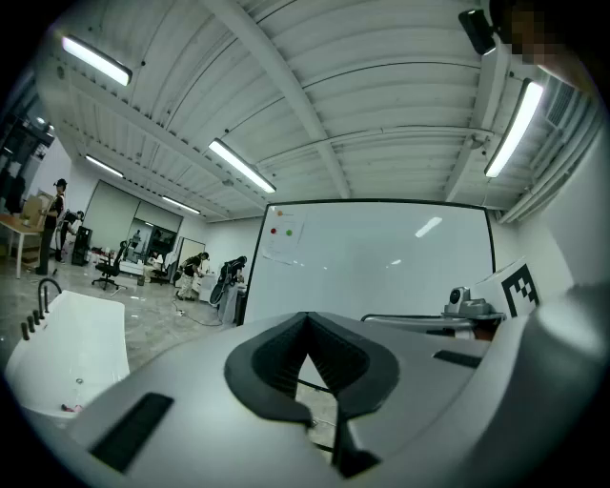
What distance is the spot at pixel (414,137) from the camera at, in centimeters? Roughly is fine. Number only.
120

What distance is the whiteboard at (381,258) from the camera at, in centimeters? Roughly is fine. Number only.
56

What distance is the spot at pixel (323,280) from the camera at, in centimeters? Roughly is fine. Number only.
63

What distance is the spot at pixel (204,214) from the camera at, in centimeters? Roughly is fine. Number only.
470

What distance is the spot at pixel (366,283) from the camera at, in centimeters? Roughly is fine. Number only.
55

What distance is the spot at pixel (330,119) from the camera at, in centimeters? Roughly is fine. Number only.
129

